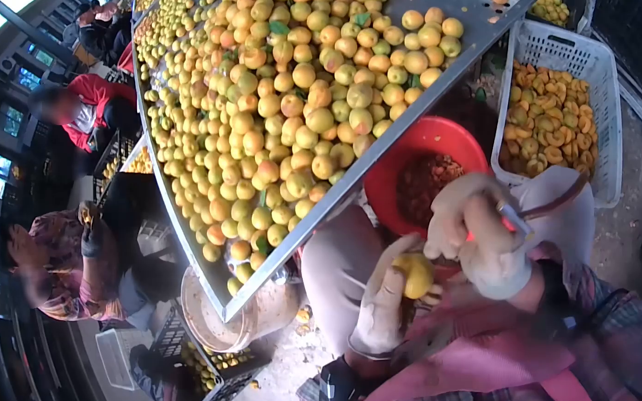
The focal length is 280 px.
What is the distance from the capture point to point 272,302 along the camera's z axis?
819mm

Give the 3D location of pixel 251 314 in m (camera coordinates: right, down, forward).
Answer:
(-0.196, 0.303, 0.702)

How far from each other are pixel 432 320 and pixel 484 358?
160 mm

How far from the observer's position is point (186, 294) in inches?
32.34

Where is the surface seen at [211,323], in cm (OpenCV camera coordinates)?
(-38.7, 41.1, 84.2)

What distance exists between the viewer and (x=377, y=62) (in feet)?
1.710

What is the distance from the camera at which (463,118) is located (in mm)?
775

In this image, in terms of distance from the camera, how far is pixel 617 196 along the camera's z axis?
1.224 feet

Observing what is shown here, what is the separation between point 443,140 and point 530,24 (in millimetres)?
469

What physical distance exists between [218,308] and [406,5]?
850 millimetres

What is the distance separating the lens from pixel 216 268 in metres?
0.612

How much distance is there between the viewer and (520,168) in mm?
610

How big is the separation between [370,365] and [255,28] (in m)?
0.654

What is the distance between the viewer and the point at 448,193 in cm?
19.8

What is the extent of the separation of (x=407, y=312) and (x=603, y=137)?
73.5 centimetres

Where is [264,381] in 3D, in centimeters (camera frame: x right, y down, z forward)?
(-26.9, 73.5, 97.1)

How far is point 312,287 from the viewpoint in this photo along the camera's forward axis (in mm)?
465

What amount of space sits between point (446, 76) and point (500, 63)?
59.1 centimetres
